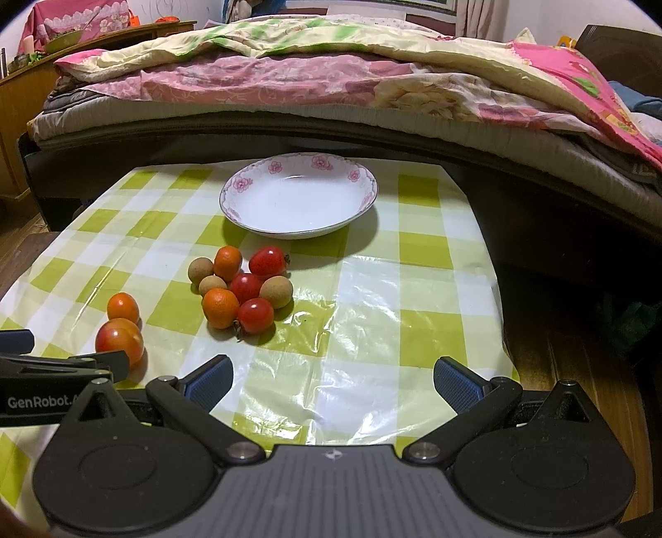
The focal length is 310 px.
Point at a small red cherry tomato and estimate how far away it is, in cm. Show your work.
Position in the image: (256, 313)
Edge pixels: (239, 324), (272, 307)
Span in pixels = √((272 − 239)² + (324 − 307)²) = 37 px
Actual span ≈ 2.9 cm
Distance = focal length × actual span ÷ span in pixels = 310 × 2.9 ÷ 37 = 24.3 cm
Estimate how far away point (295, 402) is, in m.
0.204
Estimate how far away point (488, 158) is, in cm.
36.5
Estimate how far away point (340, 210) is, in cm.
34.7
